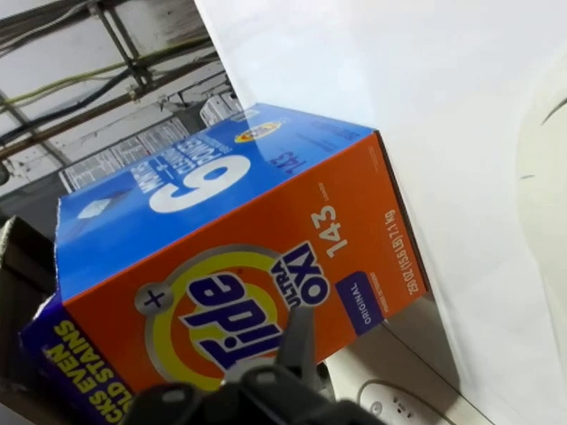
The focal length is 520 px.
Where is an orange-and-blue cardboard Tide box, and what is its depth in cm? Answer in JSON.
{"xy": [227, 244], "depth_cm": 36.7}
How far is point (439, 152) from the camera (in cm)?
34.0
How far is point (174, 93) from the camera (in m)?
2.27
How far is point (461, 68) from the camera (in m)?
0.28
